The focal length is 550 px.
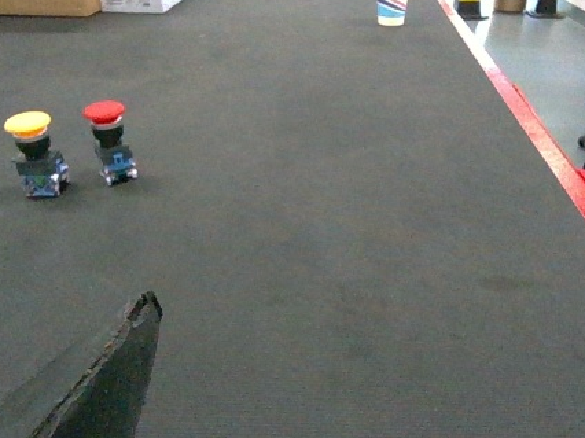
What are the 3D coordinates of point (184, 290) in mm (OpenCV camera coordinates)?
(-82, 55, 434)

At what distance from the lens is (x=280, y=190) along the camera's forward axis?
559 millimetres

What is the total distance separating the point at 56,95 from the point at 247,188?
0.391m

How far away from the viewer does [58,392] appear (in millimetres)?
76

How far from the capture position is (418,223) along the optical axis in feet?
1.657

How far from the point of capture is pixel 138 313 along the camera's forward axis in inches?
3.67

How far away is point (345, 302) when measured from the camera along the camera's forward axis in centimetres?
41.7

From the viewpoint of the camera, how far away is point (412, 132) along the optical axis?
2.219ft

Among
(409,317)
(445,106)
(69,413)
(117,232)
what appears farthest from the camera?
(445,106)

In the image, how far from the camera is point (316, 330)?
0.394 metres

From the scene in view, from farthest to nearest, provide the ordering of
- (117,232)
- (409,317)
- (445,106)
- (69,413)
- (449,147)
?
1. (445,106)
2. (449,147)
3. (117,232)
4. (409,317)
5. (69,413)

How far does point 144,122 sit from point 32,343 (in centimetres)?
37.2

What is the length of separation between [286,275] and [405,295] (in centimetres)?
9.5

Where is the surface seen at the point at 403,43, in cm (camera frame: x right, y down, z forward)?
(20.2, -32.2, 98.4)

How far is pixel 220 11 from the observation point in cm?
117.3

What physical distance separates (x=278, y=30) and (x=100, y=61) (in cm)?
33.2

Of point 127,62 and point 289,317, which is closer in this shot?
point 289,317

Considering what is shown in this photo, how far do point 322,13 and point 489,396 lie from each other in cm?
98.5

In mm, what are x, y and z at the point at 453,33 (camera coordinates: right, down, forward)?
(311, -358, 1031)

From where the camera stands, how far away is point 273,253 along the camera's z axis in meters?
0.471

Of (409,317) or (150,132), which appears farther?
(150,132)

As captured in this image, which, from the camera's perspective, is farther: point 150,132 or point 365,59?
point 365,59

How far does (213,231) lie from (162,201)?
0.076m
